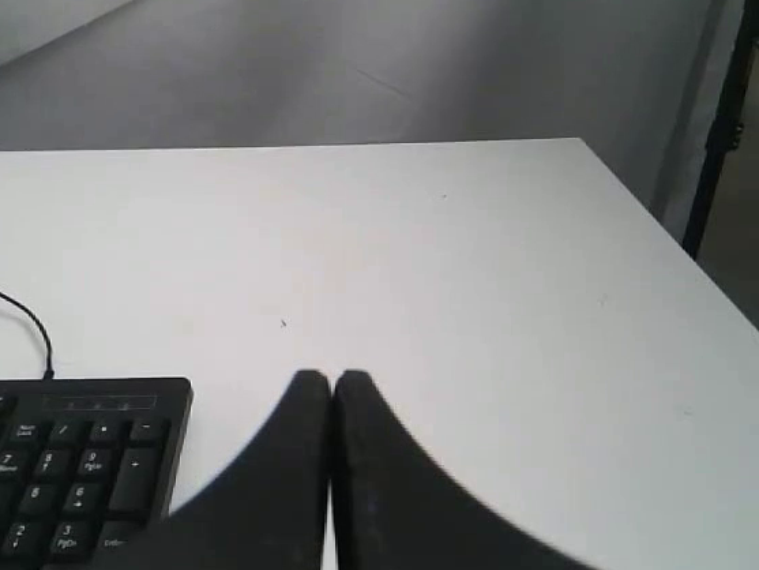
Cam view up-or-down from the gripper axis for the keyboard seen at <26, 477> ... Down.
depth reading for the keyboard seen at <26, 477> ... 30.4 cm.
the keyboard seen at <26, 477> side relative to gripper (left/right) ... Left.
